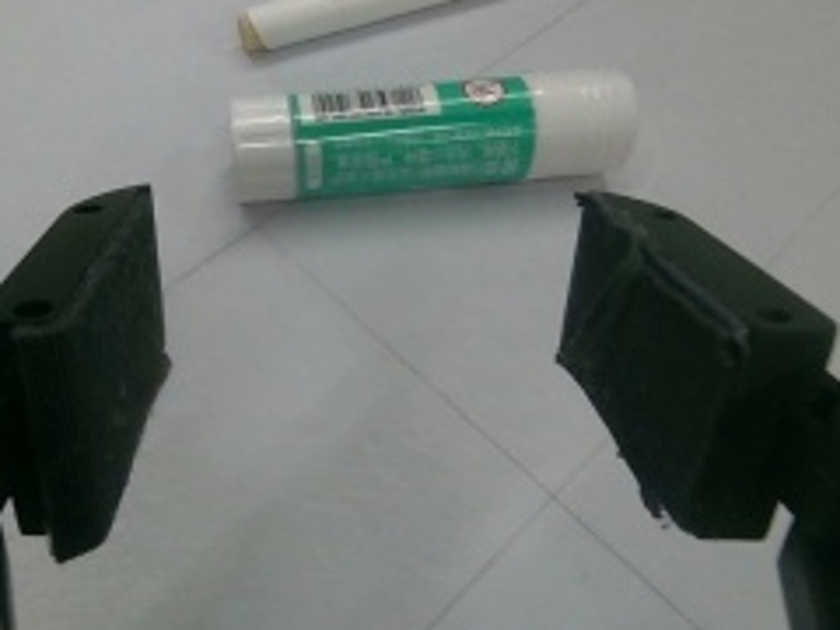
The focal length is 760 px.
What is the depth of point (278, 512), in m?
0.151
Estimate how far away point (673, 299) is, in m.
0.086
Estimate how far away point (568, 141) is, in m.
0.179
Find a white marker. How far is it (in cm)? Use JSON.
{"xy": [327, 12], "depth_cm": 21.8}
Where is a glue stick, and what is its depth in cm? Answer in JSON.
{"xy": [491, 131], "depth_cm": 17.6}
